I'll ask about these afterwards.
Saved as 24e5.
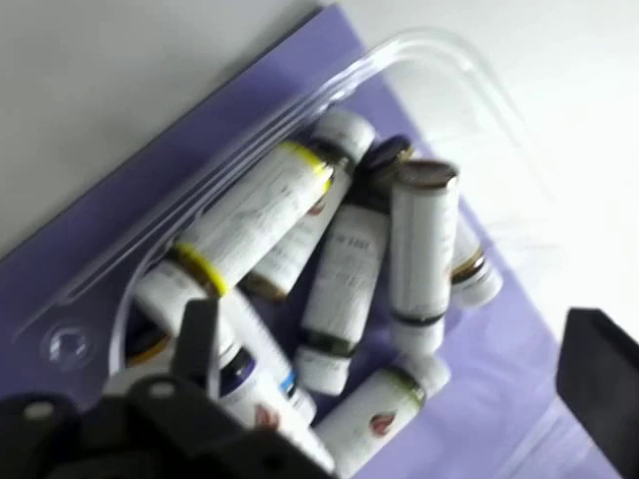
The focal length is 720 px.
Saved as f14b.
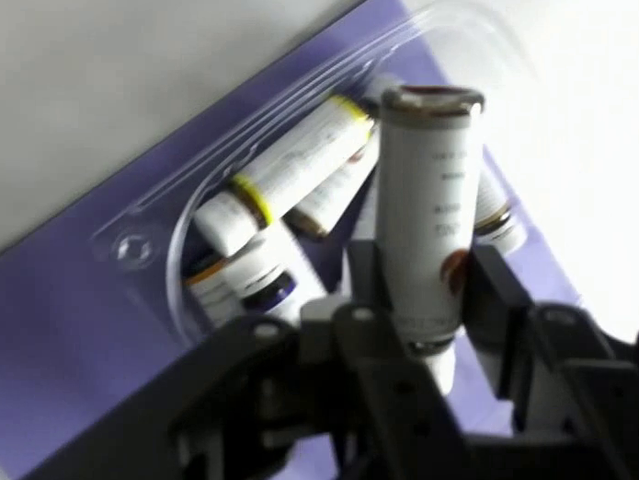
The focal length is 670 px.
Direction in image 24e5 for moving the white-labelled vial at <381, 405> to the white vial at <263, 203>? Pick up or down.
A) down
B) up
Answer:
B
